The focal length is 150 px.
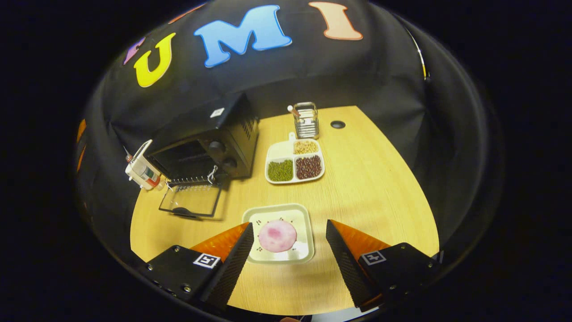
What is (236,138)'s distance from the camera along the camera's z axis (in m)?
0.315

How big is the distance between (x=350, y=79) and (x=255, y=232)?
2.176 feet

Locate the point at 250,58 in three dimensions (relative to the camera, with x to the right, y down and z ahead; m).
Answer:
(-0.128, -0.422, 0.360)

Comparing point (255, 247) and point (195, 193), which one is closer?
point (255, 247)

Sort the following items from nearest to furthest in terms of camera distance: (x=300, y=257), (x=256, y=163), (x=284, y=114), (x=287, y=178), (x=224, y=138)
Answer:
(x=300, y=257), (x=224, y=138), (x=287, y=178), (x=256, y=163), (x=284, y=114)

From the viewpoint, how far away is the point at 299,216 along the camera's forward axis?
0.950ft

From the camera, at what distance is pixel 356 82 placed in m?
0.450

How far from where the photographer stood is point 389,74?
0.385 m

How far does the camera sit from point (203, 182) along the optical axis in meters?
0.356

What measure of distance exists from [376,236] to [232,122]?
16.53 inches

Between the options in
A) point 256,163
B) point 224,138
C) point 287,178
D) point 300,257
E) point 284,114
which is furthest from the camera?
point 284,114

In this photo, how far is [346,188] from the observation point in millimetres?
312

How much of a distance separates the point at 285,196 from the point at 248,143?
19.6 centimetres

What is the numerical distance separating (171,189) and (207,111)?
37.0 centimetres

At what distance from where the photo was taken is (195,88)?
40.6 centimetres

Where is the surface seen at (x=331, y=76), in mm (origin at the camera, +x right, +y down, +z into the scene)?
(169, -383, 435)

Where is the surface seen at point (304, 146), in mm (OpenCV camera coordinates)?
(51, -62, 421)

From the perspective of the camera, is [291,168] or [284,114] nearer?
[291,168]

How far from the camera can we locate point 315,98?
0.511m

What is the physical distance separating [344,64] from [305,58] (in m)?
0.152

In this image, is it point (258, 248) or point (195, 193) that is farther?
point (195, 193)

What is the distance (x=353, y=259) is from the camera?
0.067 meters

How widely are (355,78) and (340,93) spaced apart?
4.01 inches
